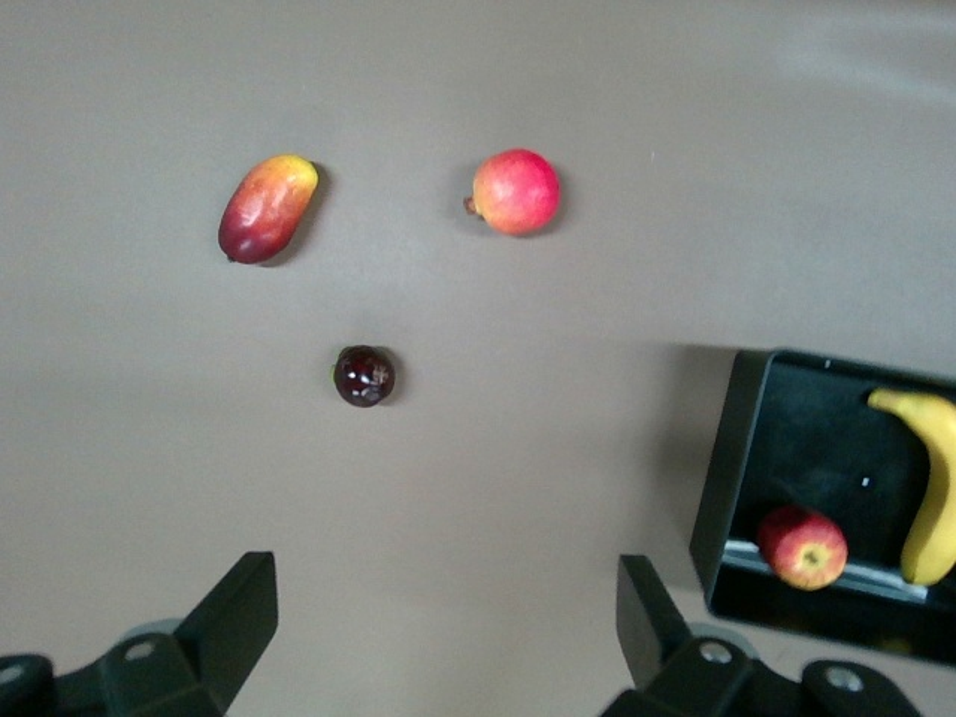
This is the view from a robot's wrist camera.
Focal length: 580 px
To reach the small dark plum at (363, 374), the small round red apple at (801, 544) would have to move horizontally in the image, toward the left.
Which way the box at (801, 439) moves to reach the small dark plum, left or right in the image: left.
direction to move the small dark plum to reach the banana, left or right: right
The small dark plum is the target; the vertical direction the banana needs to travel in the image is up.
